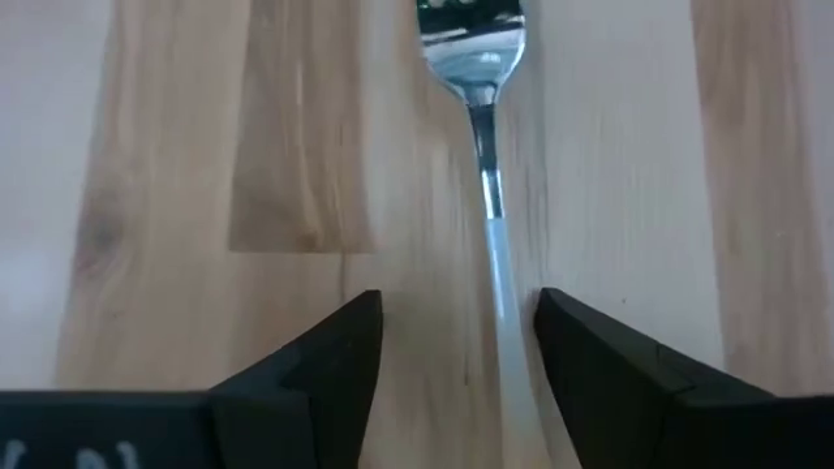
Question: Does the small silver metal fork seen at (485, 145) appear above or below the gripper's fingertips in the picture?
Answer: Above

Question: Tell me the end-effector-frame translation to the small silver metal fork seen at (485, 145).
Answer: Right 0.5 centimeters, up 4.0 centimeters, forward 1.4 centimeters

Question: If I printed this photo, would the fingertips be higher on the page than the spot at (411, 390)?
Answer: Yes

